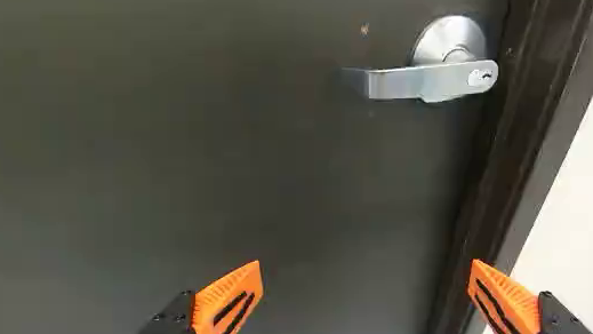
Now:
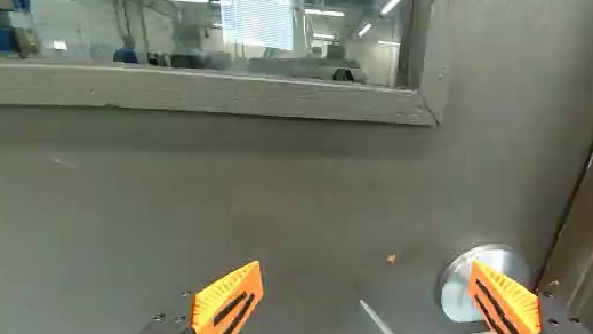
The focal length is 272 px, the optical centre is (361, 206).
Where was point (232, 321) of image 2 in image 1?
on the gripper
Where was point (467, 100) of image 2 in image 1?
out of view
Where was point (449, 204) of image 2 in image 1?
out of view
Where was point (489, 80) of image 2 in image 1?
out of view
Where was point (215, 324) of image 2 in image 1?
on the gripper
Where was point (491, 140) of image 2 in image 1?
out of view
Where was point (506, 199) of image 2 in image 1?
out of view
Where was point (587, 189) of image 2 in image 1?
out of view
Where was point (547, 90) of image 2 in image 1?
out of view
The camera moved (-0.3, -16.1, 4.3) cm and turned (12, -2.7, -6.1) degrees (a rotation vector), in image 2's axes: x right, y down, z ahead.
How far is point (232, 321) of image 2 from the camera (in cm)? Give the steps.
Same point in image 1: it moves with the camera, so can't triangulate
Depth ≈ 14.9 cm
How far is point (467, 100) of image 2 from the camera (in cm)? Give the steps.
Same point in image 1: out of view, so can't triangulate
Depth ≈ 21.2 cm
